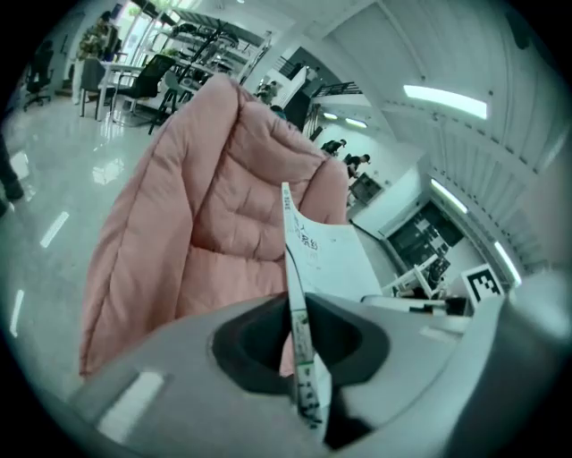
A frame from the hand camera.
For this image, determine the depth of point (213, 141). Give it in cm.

Looks like 28.5 centimeters.

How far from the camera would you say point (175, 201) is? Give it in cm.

Looks like 22.8 centimeters.

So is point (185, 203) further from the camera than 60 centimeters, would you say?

no

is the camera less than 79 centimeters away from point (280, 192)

yes

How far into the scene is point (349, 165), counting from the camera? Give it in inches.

103.4 inches or so.

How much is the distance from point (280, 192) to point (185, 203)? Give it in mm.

Somewhere around 305 millimeters.

